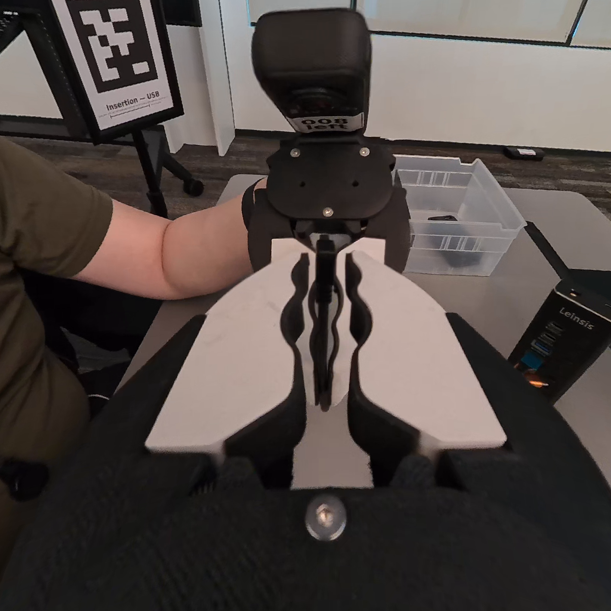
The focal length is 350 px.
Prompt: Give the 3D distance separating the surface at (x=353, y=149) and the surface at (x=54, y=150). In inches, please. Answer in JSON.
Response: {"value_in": 122.9}

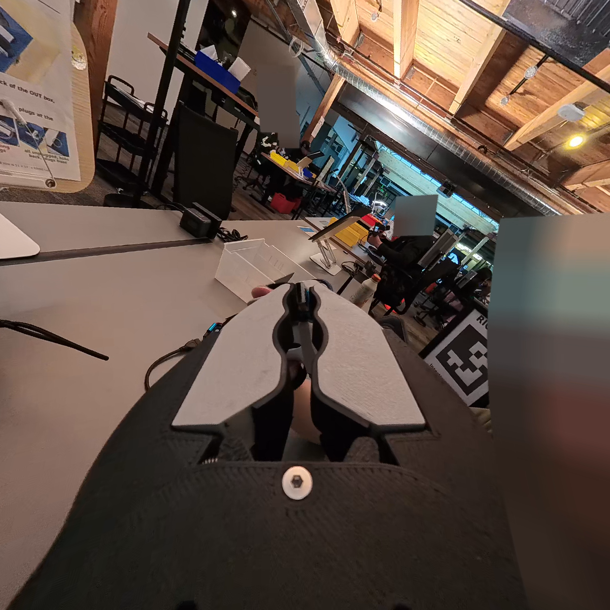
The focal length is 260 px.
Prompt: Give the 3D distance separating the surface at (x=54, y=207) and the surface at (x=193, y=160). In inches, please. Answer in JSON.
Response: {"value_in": 23.3}

